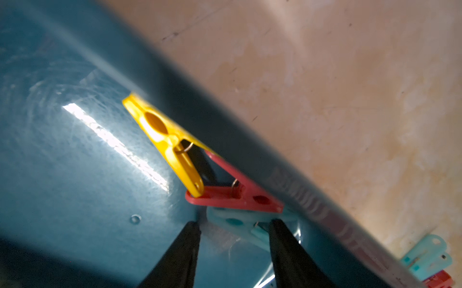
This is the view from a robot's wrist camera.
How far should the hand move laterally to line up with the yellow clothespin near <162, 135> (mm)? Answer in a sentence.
Seen from the wrist camera, the yellow clothespin near <162, 135> is offset from the fingertips by 33 millimeters to the left.
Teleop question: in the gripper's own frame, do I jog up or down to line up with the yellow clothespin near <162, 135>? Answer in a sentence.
To aim directly at the yellow clothespin near <162, 135>, the end effector must shift, in its own frame, up.
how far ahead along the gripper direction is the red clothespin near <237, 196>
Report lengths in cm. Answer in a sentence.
The remaining forward travel before the fingers are even with the red clothespin near <237, 196> is 0.6 centimeters.
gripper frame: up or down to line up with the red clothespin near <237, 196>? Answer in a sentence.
For pointing at the red clothespin near <237, 196>, the required vertical shift in the gripper's own frame is up.
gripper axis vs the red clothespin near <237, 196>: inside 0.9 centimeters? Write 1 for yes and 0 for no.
0
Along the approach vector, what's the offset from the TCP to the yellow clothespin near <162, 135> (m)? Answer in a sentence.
The approach-axis offset between the TCP and the yellow clothespin near <162, 135> is 0.005 meters.
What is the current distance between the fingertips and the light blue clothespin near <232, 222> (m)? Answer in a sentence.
From the fingertips, the distance to the light blue clothespin near <232, 222> comes to 0.006 meters.
